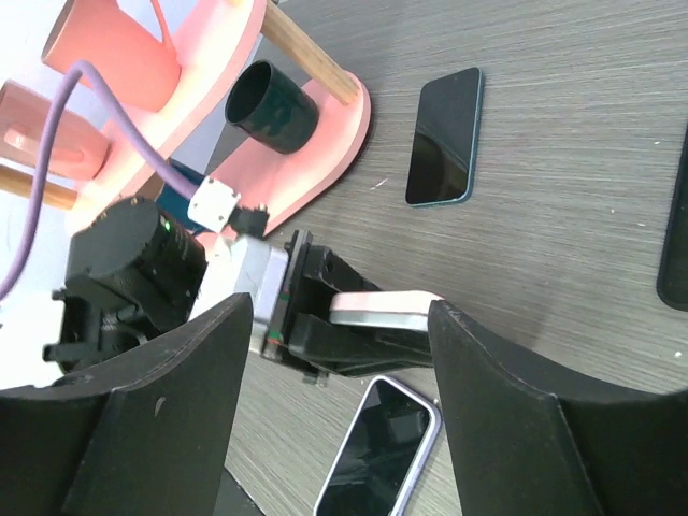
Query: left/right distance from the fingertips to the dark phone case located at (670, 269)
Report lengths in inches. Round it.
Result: right 8 inches
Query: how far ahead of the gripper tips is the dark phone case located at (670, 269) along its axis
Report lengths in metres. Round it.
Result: approx. 0.09 metres
